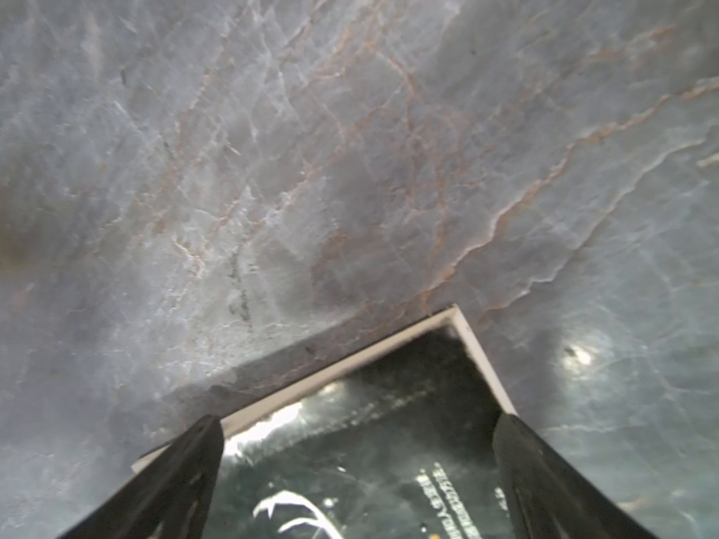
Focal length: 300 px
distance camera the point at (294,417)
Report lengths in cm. 13.0 centimeters
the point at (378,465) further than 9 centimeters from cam yes
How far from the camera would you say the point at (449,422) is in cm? 11.1 centimeters
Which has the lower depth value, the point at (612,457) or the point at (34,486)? the point at (612,457)
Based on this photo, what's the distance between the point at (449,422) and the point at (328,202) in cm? 8.8 centimeters
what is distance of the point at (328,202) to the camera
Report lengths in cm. 11.5 centimeters
